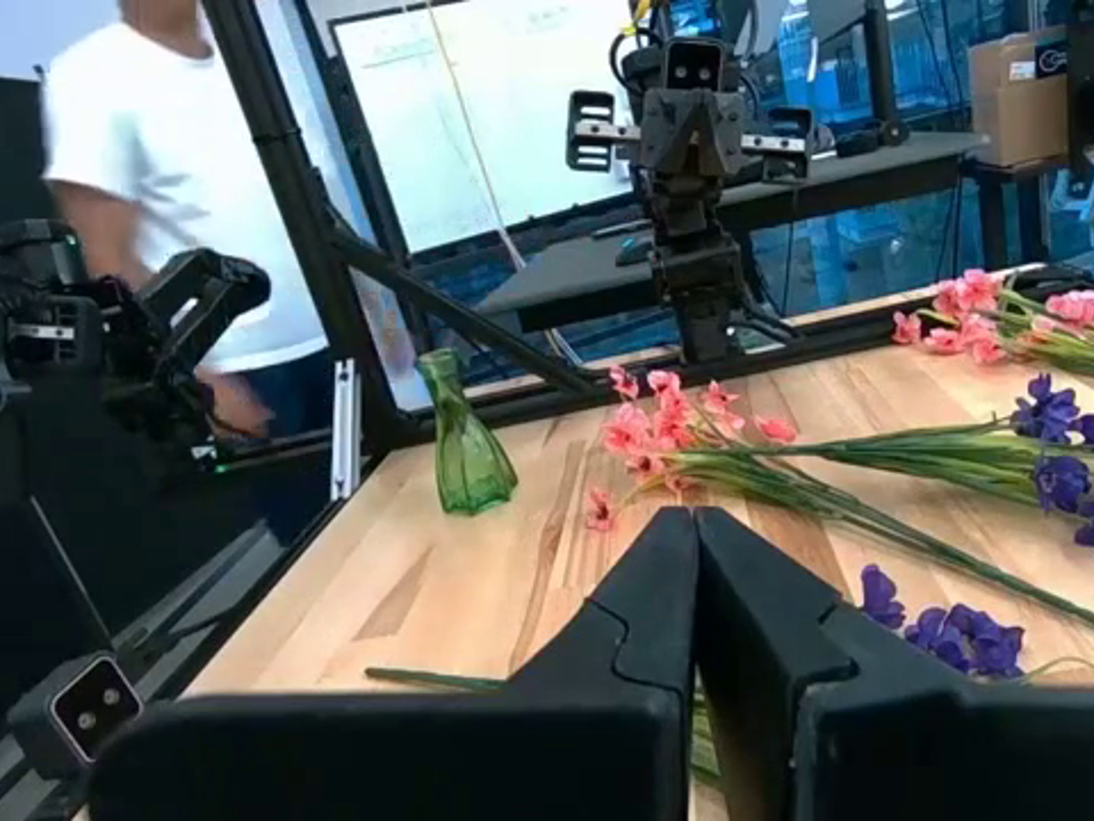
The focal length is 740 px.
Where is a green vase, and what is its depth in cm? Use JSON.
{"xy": [475, 470], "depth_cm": 59.1}
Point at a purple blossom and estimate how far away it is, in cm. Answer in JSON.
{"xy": [880, 591], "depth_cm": 35.6}
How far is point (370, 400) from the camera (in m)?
0.781
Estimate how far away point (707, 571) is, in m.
0.086
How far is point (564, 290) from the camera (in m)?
1.138
